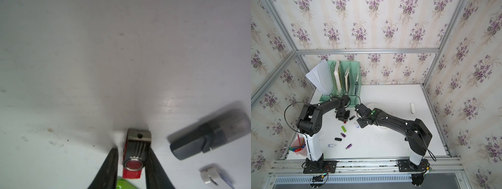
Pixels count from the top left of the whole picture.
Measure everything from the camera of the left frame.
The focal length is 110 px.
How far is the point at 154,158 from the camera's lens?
7.8 cm

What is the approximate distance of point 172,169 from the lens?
106mm

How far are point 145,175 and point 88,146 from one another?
0.177 feet

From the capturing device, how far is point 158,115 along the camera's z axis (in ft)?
0.239

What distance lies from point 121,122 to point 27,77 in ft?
0.202

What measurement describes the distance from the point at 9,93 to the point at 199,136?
0.127 meters

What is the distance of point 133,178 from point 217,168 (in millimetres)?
86

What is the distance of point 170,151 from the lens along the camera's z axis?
0.302ft

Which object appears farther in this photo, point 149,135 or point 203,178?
point 203,178

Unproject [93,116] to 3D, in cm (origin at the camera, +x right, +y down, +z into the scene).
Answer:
(-2.3, 1.5, 7.7)

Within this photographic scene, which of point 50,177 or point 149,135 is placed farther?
point 50,177

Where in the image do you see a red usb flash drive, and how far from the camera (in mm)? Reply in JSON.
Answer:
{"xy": [134, 155], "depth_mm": 81}

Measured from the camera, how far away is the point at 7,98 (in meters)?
0.072

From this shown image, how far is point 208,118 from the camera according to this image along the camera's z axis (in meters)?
0.071

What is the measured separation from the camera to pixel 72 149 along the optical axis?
0.097 m

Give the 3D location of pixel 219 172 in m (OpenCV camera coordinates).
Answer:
(0.097, 0.076, 0.103)

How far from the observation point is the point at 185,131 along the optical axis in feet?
0.258

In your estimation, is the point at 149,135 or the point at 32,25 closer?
the point at 32,25
